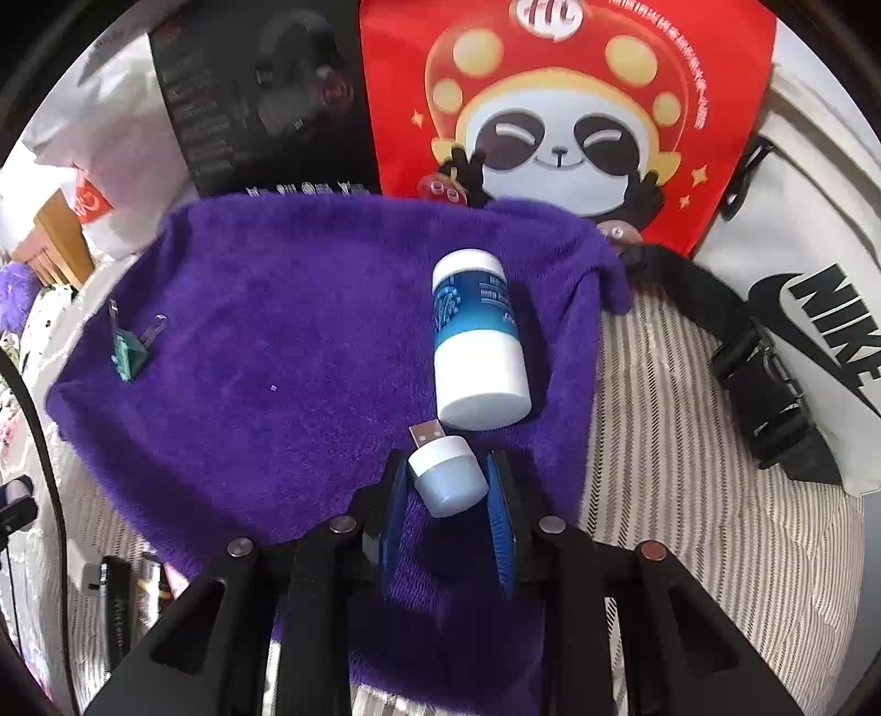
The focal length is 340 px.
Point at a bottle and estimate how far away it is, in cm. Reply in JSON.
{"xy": [476, 343], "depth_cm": 12.1}
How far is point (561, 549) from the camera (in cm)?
6.7
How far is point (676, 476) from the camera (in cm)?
13.0
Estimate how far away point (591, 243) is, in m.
0.15
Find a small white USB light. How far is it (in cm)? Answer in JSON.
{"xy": [447, 478], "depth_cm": 10.3}
